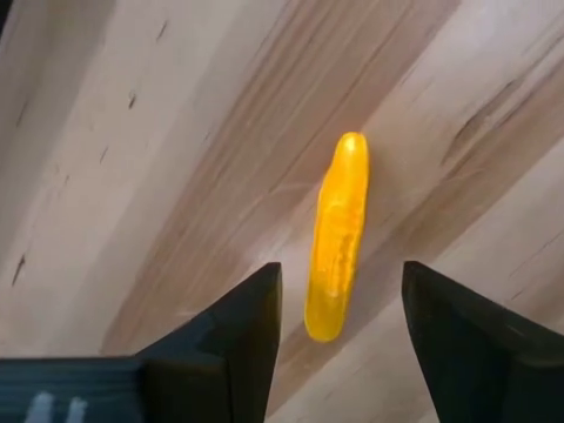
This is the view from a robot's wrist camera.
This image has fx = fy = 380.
The surface at (167, 103) or the surface at (534, 60): which one is farther away from the camera? Reply in plain English. -> Probably the surface at (167, 103).
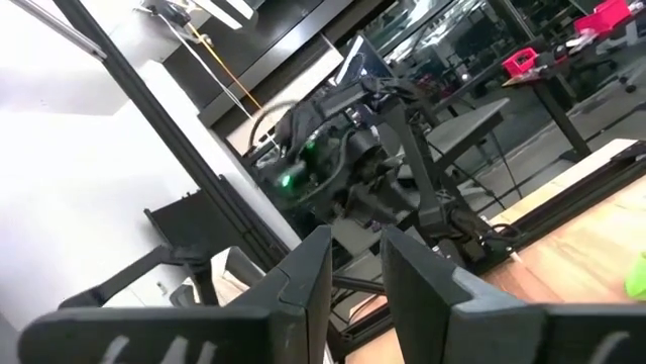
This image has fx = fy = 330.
The surface at (123, 246) or the surface at (301, 25): which one is farther away from the camera? Reply in plain English. -> Probably the surface at (301, 25).
